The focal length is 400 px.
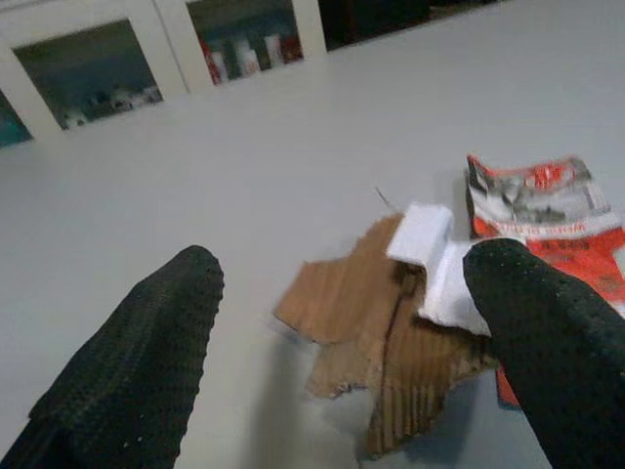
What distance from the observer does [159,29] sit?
0.841 metres

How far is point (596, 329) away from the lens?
6.4 centimetres

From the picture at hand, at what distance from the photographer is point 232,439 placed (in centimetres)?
15.6

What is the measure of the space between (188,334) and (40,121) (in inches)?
38.70

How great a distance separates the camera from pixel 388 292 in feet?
0.501

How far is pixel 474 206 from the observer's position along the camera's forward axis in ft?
0.714

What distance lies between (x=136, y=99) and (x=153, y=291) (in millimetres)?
949

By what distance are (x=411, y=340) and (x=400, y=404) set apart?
2.1 cm

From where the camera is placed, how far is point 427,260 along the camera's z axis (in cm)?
13.7

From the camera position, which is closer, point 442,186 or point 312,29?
point 442,186

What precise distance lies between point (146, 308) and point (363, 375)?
90 mm

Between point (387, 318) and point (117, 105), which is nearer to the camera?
point (387, 318)

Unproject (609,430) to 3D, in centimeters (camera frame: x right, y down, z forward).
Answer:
(4.5, 3.0, 6.1)

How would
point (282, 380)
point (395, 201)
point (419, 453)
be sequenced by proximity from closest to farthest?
1. point (419, 453)
2. point (282, 380)
3. point (395, 201)

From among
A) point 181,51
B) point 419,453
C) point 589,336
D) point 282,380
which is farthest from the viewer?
point 181,51

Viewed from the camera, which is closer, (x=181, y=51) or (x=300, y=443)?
(x=300, y=443)

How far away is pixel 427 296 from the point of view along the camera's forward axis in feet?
0.454

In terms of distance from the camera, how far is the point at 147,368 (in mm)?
64

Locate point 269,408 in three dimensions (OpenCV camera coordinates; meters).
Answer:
(-0.019, 0.073, 0.164)

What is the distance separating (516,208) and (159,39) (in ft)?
2.856

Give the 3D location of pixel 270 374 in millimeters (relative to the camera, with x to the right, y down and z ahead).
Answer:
(-20, 63, 177)

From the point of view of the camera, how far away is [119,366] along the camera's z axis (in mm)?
61

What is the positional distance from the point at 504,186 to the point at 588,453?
0.624ft
